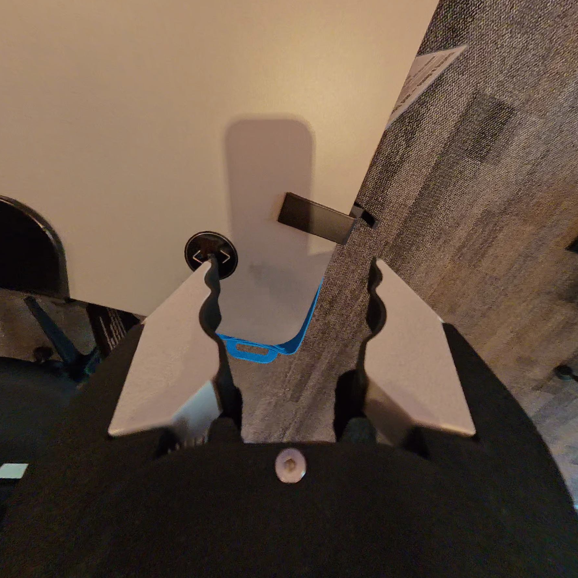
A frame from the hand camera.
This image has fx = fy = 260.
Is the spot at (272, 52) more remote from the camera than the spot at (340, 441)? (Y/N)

Y

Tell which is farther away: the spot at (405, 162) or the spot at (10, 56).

The spot at (405, 162), I'd say.

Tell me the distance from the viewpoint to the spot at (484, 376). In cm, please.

Approximately 7.1 centimeters.

